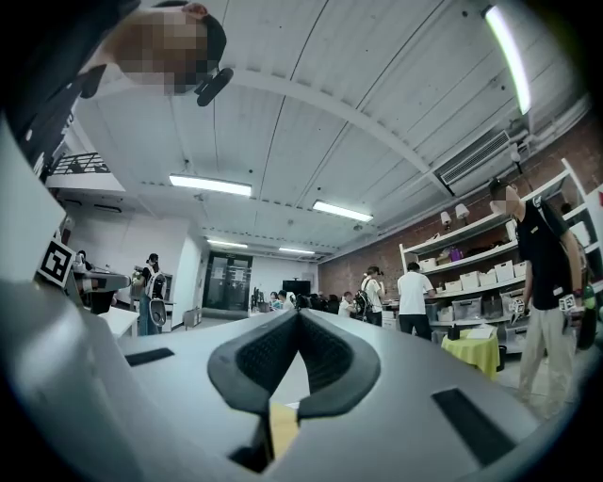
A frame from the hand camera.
Find the real distance, not the image one, between the surface at x=372, y=313 and the brick wall near x=347, y=269. Round it.

~2.9 meters

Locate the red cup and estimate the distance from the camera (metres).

no red cup in this image

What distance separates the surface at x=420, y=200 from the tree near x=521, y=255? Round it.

no tree visible

